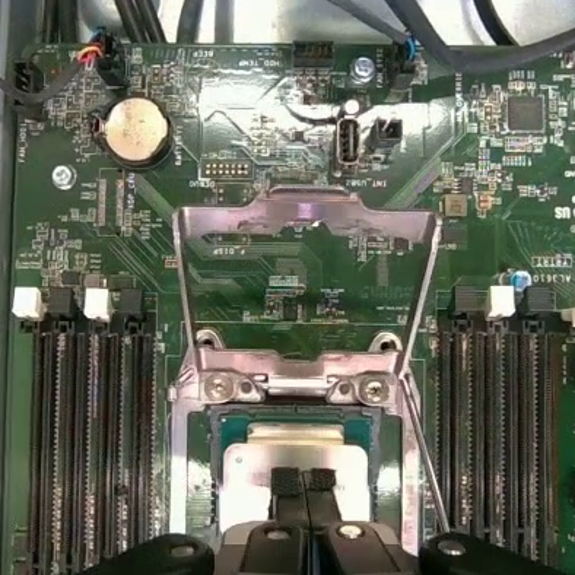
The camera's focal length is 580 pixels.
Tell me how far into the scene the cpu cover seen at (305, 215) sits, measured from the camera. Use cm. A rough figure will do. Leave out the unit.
17

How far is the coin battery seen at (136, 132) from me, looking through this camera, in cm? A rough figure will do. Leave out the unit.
18

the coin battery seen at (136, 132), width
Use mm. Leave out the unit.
24

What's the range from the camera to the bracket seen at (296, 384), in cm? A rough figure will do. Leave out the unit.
17

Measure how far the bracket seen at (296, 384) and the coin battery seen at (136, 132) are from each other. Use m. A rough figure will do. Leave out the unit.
0.09

